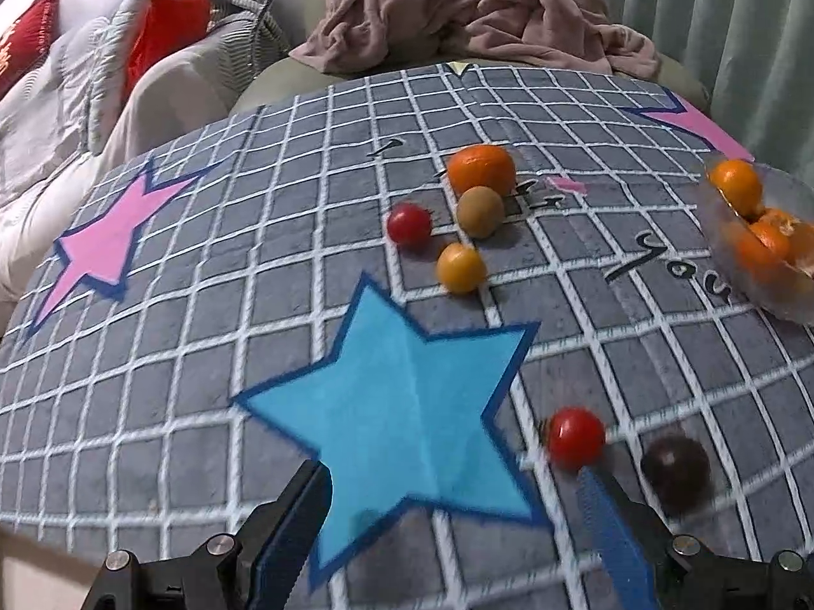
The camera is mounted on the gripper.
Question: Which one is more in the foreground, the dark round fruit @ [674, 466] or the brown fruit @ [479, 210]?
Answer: the dark round fruit

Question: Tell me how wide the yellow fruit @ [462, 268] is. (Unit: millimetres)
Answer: 21 mm

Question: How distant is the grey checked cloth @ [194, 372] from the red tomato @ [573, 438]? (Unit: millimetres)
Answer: 170 mm

